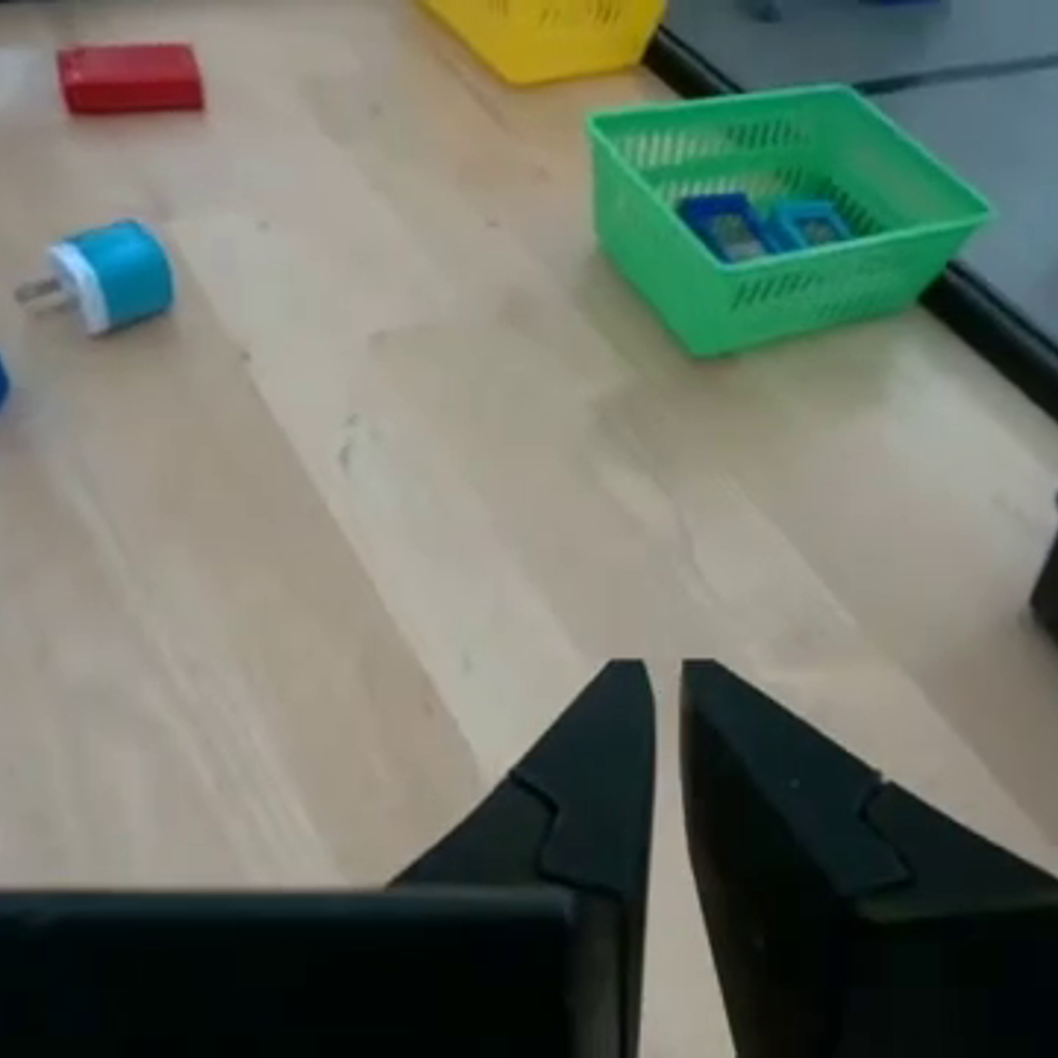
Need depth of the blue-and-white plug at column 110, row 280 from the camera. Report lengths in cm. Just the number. 34.0
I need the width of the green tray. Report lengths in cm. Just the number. 16.5
